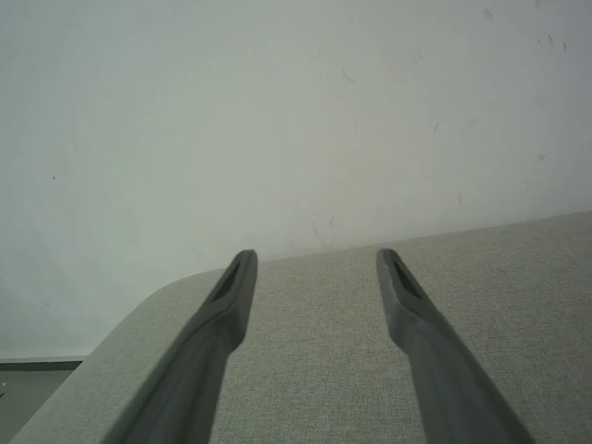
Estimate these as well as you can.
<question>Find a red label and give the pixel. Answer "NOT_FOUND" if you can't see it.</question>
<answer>NOT_FOUND</answer>
